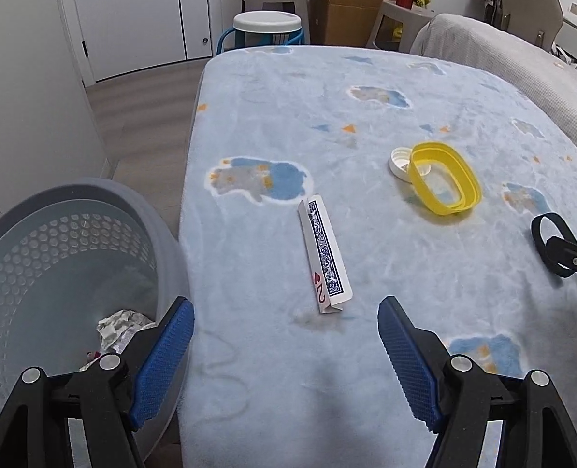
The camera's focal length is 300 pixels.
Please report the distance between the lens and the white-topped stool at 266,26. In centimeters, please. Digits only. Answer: 85.5
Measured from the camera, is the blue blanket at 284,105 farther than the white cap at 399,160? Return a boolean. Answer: true
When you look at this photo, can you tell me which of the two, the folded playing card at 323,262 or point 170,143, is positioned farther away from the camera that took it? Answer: point 170,143
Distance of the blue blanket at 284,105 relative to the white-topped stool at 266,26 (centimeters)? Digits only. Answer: 78.6
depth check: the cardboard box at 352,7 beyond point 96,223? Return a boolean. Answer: true
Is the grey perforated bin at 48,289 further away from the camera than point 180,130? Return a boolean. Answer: false
